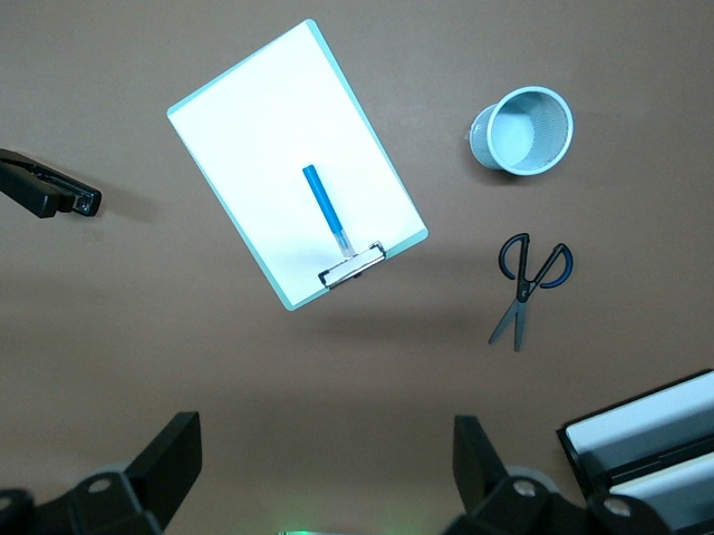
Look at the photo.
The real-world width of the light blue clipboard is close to 221 millimeters.
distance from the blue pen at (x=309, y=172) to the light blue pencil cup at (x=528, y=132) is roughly 279 millimeters
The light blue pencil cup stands 98 millimeters high.
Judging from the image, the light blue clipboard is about 309 millimeters long.
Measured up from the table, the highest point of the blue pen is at 19 millimeters.
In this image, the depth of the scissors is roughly 591 millimeters.
